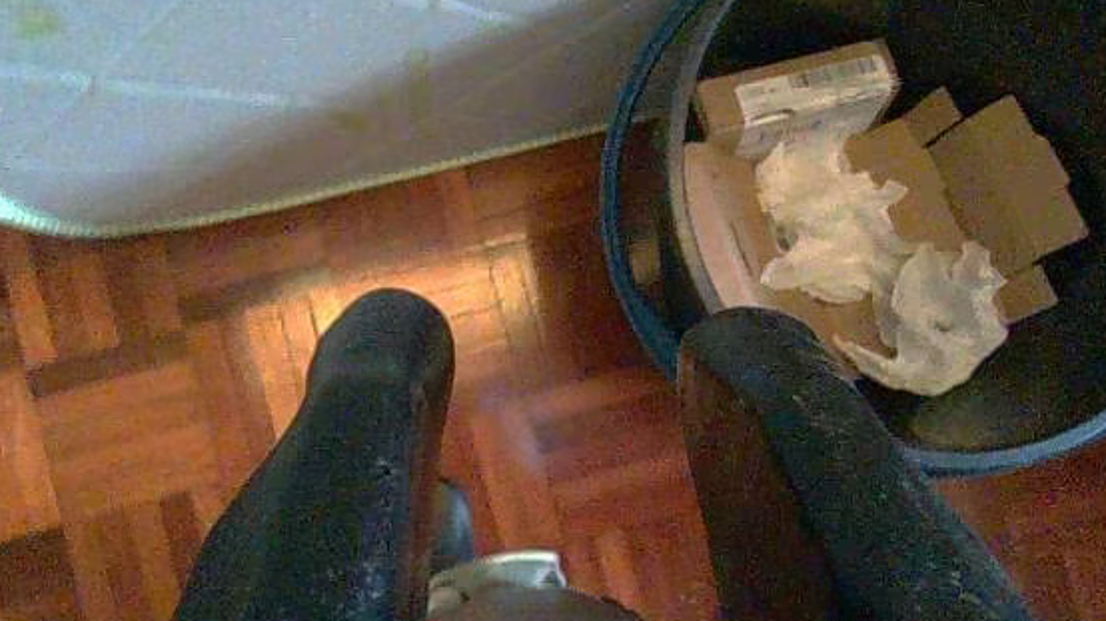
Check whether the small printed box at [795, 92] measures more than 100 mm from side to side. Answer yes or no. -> no
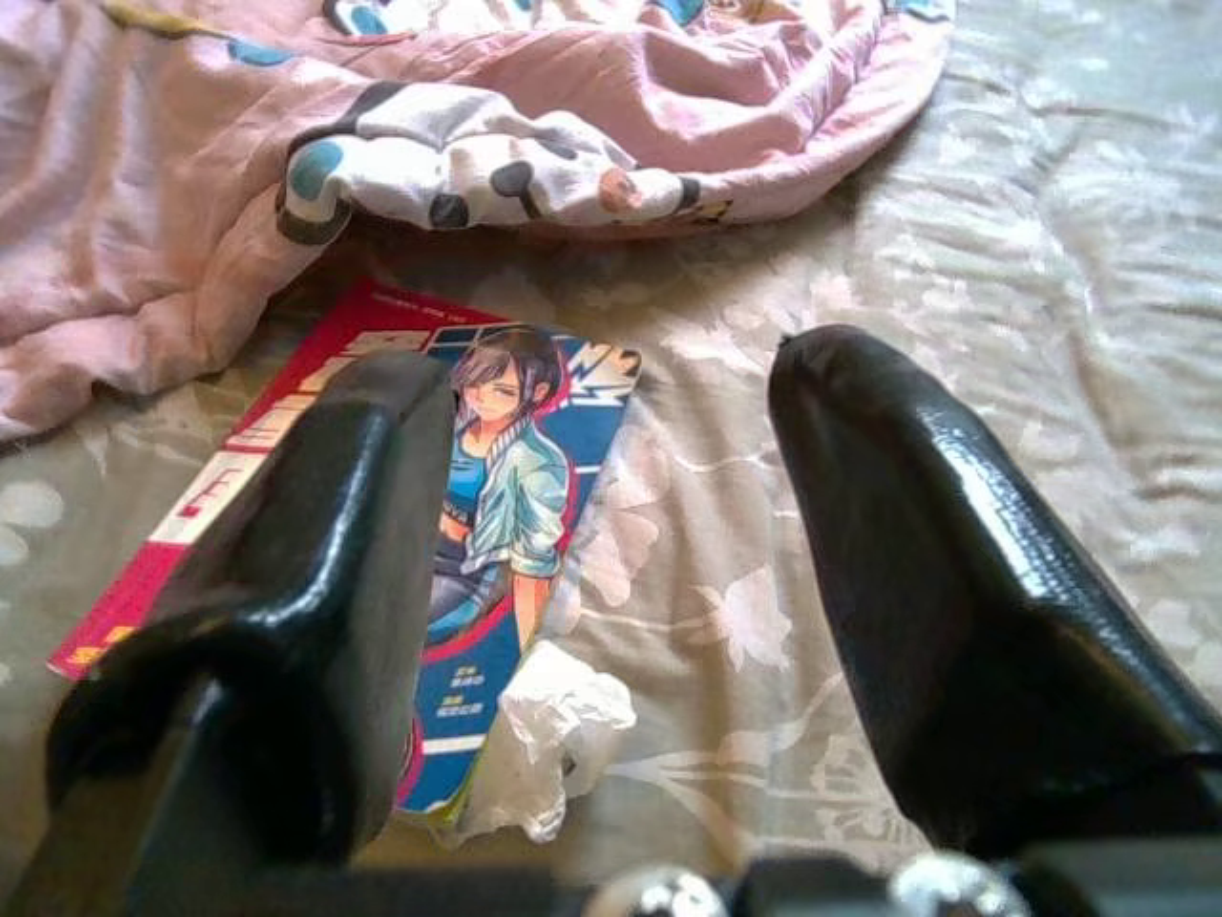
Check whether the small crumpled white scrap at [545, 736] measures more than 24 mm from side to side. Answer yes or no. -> yes
